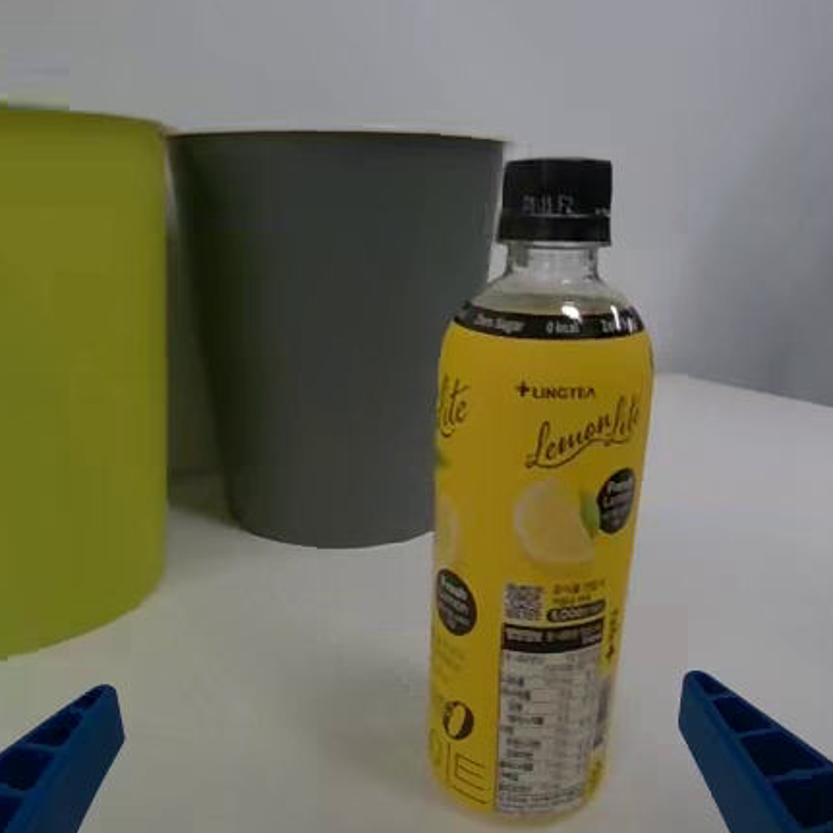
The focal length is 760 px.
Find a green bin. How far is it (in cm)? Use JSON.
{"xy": [43, 377], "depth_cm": 31.4}
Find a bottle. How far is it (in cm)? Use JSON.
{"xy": [536, 501], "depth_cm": 21.0}
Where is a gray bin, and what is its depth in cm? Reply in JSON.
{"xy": [333, 337], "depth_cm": 40.9}
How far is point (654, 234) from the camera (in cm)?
80.3
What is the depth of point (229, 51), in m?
0.495
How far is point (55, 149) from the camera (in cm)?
28.4
